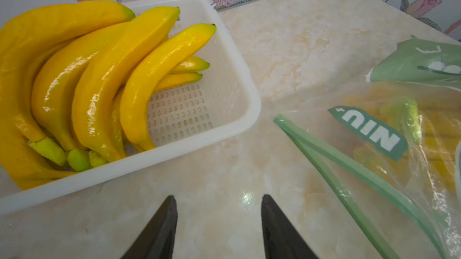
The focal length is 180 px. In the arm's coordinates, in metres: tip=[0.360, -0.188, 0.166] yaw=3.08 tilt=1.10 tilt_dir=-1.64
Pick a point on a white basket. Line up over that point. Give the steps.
White basket: pixel (198, 113)
Going straight down, the gripper lands at: (219, 225)
Offset right in the picture ~ -0.034 m
Offset up in the picture ~ 0.150 m
Picture right, in the arm's axes = (cos(yaw), sin(yaw)) = (cos(3.08), sin(3.08)) = (-0.998, 0.062)
Picture up, in the arm's axes = (-sin(yaw), cos(yaw)) = (-0.062, -0.998)
Move = offset right * picture right + offset up * picture up = -0.034 * (-0.998, 0.062) + 0.150 * (-0.062, -0.998) = (0.025, -0.152) m
New position = tip + move = (0.360, -0.188) + (0.025, -0.152) = (0.385, -0.340) m
Length of the move = sqrt(0.025**2 + (-0.152)**2) = 0.154 m
Lined up before moving (within 0.02 m)? 0.154 >= 0.02, so no
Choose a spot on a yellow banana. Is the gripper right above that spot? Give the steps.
Yellow banana: pixel (10, 57)
Going straight down, the gripper lands at: (219, 225)
Offset right in the picture ~ -0.195 m
Offset up in the picture ~ 0.116 m
Picture right, in the arm's axes = (cos(yaw), sin(yaw)) = (cos(3.08), sin(3.08)) = (-0.998, 0.062)
Picture up, in the arm's axes = (-sin(yaw), cos(yaw)) = (-0.062, -0.998)
Move = offset right * picture right + offset up * picture up = -0.195 * (-0.998, 0.062) + 0.116 * (-0.062, -0.998) = (0.187, -0.128) m
New position = tip + move = (0.360, -0.188) + (0.187, -0.128) = (0.547, -0.316) m
Length of the move = sqrt(0.187**2 + (-0.128)**2) = 0.227 m
Lined up (within 0.02 m)? 0.227 >= 0.02, so no
